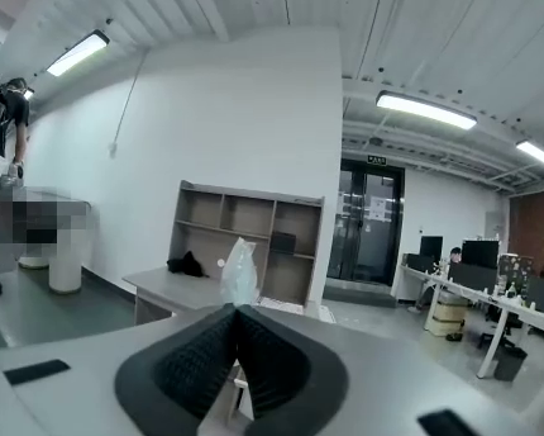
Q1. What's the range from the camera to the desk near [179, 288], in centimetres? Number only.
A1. 89.9

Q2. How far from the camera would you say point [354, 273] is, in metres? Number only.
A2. 3.978

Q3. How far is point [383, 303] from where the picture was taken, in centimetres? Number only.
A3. 354.9

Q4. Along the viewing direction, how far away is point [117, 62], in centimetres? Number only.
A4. 154.5

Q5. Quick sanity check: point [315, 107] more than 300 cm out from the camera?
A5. no

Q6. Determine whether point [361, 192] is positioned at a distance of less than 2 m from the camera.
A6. no

